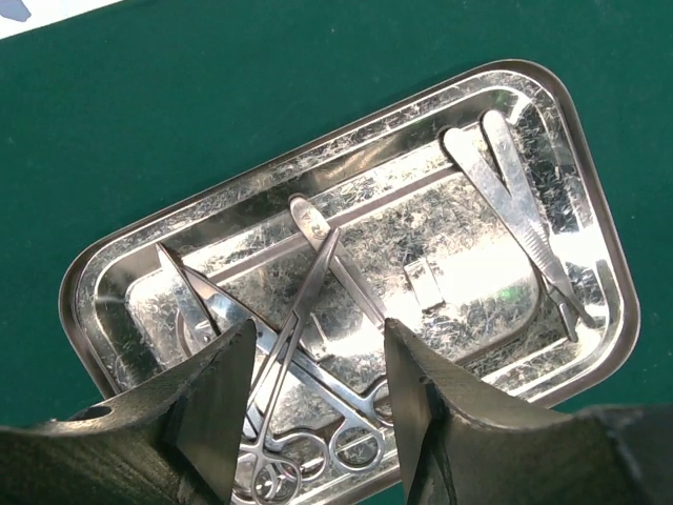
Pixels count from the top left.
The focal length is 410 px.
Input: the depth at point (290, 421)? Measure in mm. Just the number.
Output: 199
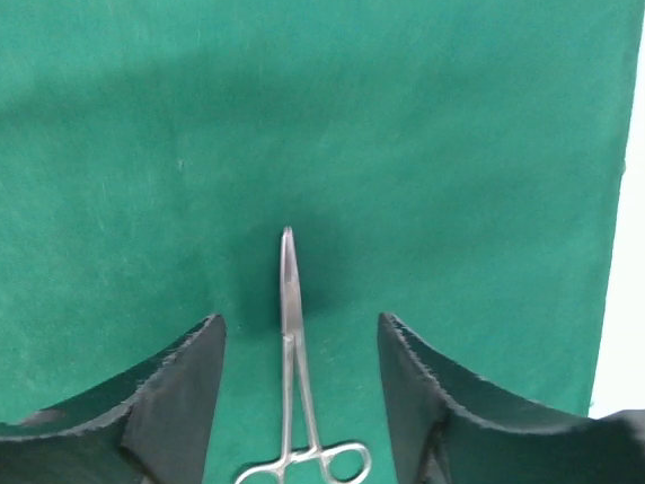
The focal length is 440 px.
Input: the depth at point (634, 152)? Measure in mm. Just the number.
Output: 199
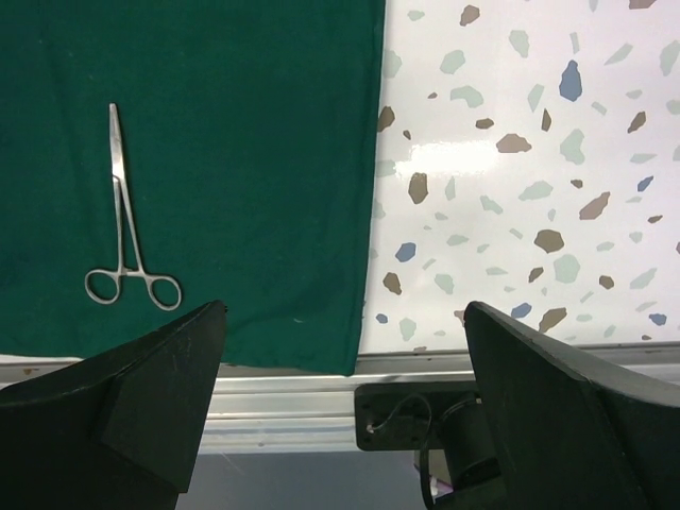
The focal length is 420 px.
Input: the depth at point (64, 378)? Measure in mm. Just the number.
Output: 79
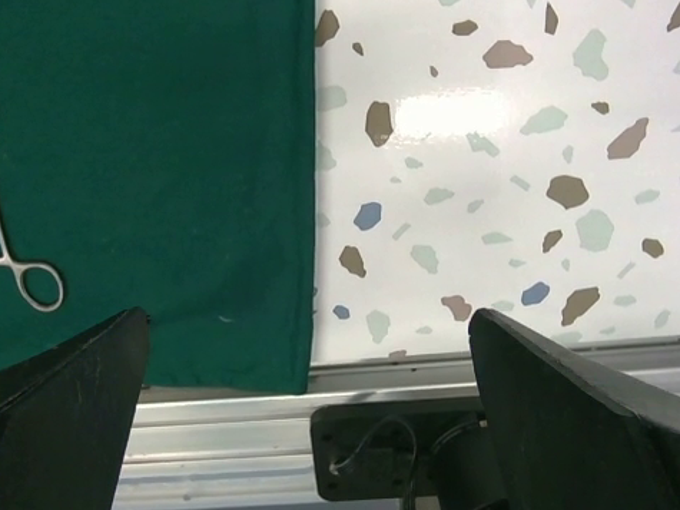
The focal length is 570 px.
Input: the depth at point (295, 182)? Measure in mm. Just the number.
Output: 264
